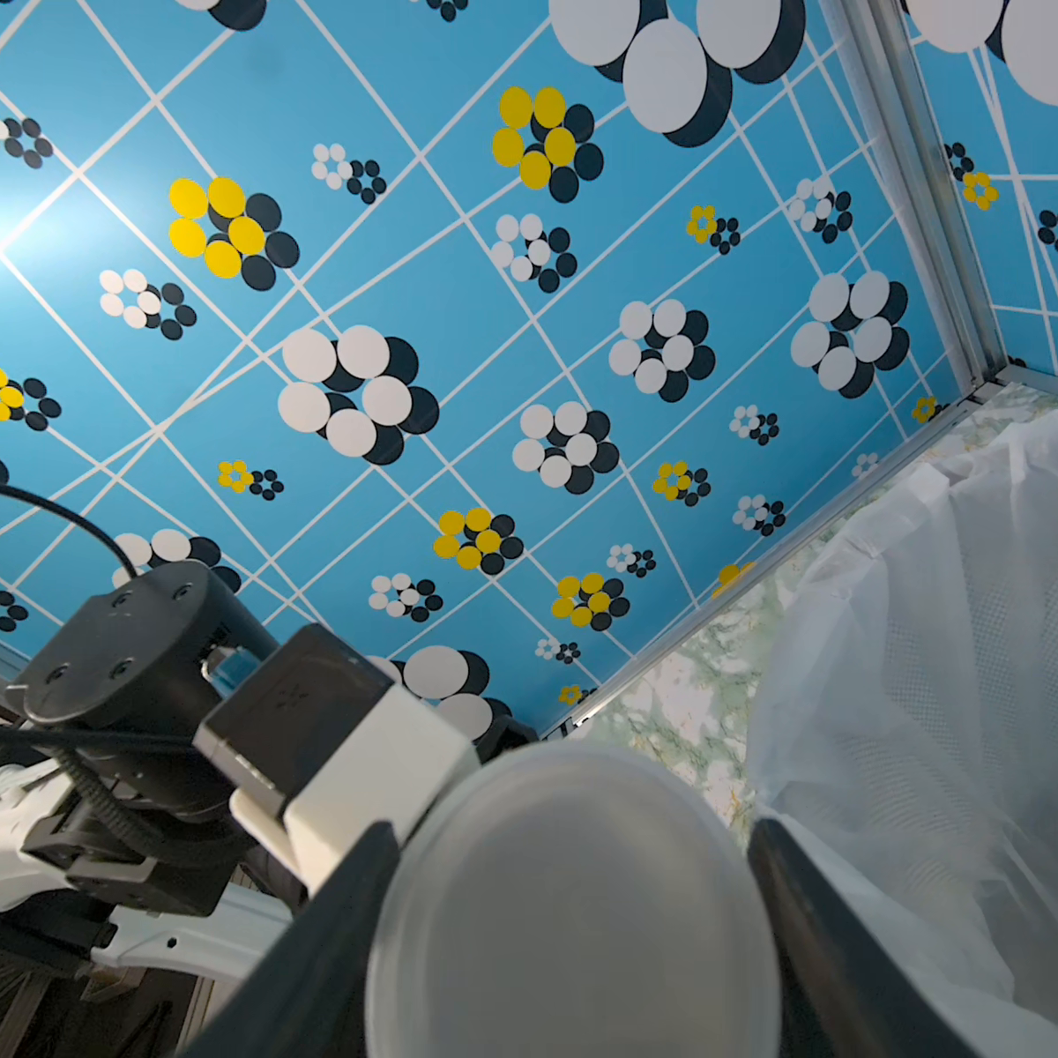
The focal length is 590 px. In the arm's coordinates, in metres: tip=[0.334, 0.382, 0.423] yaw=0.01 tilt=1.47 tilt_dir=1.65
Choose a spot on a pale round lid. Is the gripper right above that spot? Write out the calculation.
Pale round lid: pixel (571, 915)
Going straight down, the gripper lands at: (561, 854)
Gap right in the picture ≈ 0.007 m
Gap up in the picture ≈ -0.014 m
Picture right, in the arm's axes = (cos(yaw), sin(yaw)) = (cos(0.01), sin(0.01)) = (1.000, 0.010)
Picture up, in the arm's axes = (-sin(yaw), cos(yaw)) = (-0.010, 1.000)
Move = gap right × picture right + gap up × picture up = 0.007 × (1.000, 0.010) + (-0.014) × (-0.010, 1.000) = (0.007, -0.014) m
New position = tip + move = (0.334, 0.382) + (0.007, -0.014) = (0.341, 0.368) m
Distance to move = √(0.007² + (-0.014)²) = 0.016 m
Lined up (within 0.02 m)? 0.016 < 0.02, so yes
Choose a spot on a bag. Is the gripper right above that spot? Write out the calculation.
Bag: pixel (1052, 642)
Going straight down, the gripper lands at: (561, 854)
Gap right in the picture ≈ 0.138 m
Gap up in the picture ≈ 0.163 m
Picture right, in the arm's axes = (cos(yaw), sin(yaw)) = (cos(0.01), sin(0.01)) = (1.000, 0.010)
Picture up, in the arm's axes = (-sin(yaw), cos(yaw)) = (-0.010, 1.000)
Move = gap right × picture right + gap up × picture up = 0.138 × (1.000, 0.010) + 0.163 × (-0.010, 1.000) = (0.136, 0.164) m
New position = tip + move = (0.334, 0.382) + (0.136, 0.164) = (0.470, 0.546) m
Distance to move = √(0.136² + 0.164²) = 0.213 m
Lined up (within 0.02 m)? 0.213 ≥ 0.02, so no
